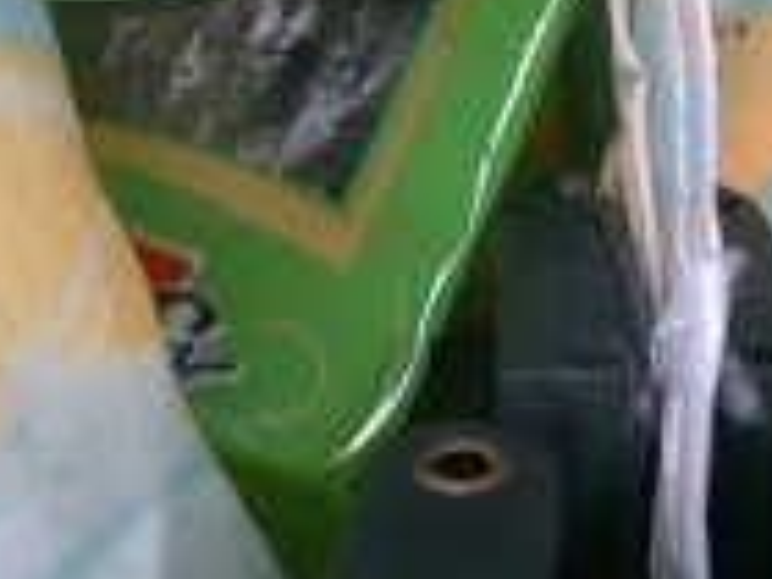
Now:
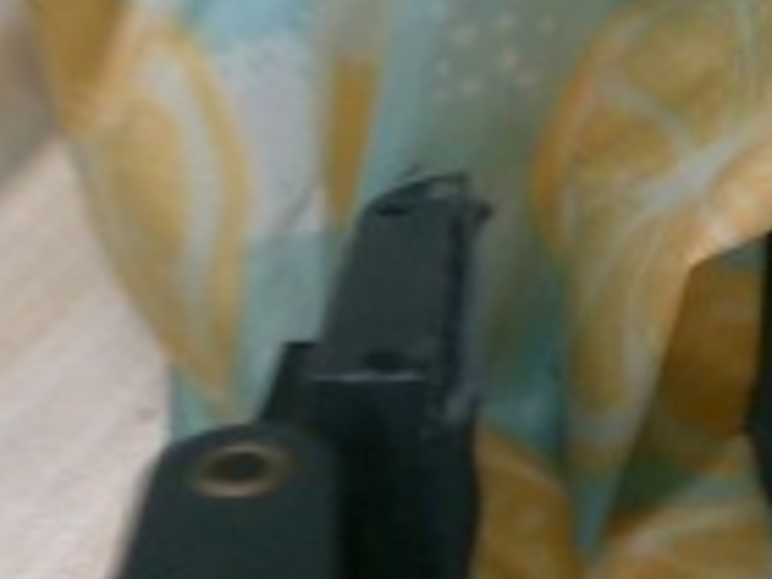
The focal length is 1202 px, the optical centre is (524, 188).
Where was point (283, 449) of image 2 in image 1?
on the gripper
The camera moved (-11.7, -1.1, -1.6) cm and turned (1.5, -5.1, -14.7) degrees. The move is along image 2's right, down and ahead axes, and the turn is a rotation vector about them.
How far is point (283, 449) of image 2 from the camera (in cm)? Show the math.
Match in image 1: it moves with the camera, so can't triangulate
Estimated depth ≈ 7.0 cm
